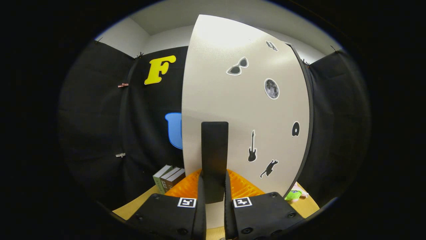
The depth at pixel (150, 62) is 69 cm.
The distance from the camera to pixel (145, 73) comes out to 69 cm.
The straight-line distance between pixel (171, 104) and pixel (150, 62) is 55 cm.
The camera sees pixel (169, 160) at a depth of 70 cm.
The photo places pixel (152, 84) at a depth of 69 cm.
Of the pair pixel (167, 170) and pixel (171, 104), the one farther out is pixel (171, 104).
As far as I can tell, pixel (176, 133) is 68 cm from the camera.
